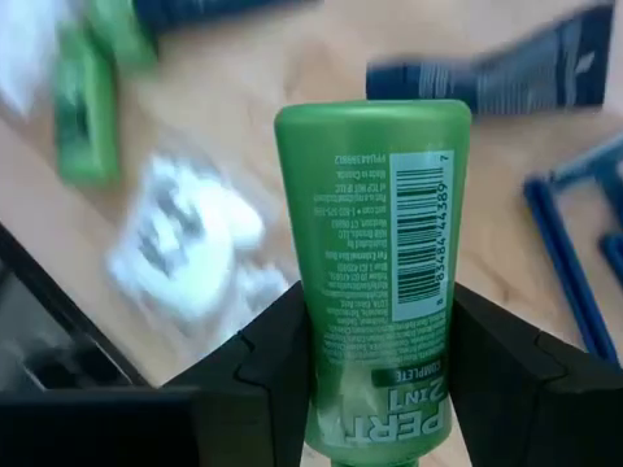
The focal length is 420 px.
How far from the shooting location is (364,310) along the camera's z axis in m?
0.076

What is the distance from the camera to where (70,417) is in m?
0.035

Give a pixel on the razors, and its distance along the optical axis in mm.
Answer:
(618, 261), 172 mm

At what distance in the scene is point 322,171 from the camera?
0.234 ft

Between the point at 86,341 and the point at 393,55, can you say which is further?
the point at 86,341

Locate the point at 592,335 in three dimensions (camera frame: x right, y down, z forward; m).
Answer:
(0.124, 0.045, 0.177)

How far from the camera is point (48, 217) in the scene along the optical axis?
1.012 ft

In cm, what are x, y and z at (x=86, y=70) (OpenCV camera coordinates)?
(-13.3, -9.7, 26.1)

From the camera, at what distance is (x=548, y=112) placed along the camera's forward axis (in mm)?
183

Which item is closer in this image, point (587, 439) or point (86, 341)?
point (587, 439)

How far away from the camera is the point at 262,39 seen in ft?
0.787

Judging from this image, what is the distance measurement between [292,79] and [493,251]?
0.456 feet

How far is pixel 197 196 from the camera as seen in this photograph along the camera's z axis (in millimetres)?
235

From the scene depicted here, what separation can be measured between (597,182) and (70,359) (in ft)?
0.965

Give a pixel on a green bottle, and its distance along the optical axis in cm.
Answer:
[378,261], 7.4 cm

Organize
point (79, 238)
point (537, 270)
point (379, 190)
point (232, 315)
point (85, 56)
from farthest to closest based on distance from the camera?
point (79, 238) → point (85, 56) → point (232, 315) → point (537, 270) → point (379, 190)

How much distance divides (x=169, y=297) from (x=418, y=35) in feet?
0.618

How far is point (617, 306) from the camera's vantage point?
0.174 m

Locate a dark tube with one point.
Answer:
(501, 78)

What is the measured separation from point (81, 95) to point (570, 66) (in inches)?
10.23
